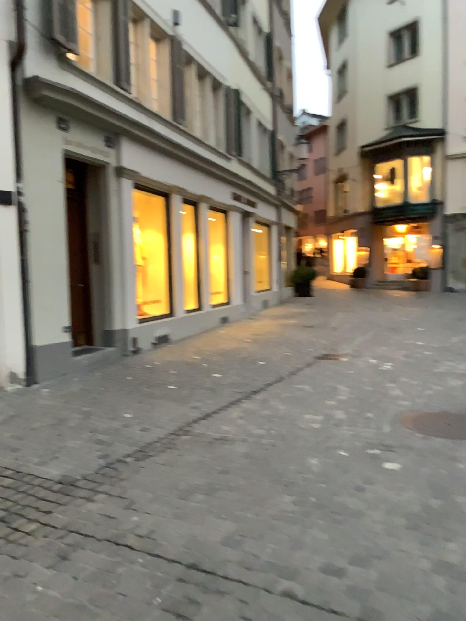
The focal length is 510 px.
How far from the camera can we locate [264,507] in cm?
271

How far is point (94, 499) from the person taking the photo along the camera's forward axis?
2906 millimetres

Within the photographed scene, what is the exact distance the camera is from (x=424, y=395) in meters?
4.69

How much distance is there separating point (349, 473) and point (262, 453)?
64 cm

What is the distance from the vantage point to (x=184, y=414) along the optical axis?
4535 mm

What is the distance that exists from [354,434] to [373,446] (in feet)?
0.88

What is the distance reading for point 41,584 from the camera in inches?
83.5

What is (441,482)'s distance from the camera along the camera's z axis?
9.71 ft

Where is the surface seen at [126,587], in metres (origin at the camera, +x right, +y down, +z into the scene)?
(-0.43, 1.15, 2.08)

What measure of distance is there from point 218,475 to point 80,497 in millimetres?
819

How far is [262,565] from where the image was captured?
2.21 m

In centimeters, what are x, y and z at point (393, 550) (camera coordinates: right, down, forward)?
(72, 110, 228)

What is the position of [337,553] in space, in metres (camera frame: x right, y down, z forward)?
(0.47, 1.11, 2.28)

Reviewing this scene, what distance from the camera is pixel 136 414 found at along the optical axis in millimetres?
4559

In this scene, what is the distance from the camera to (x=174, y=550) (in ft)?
7.68
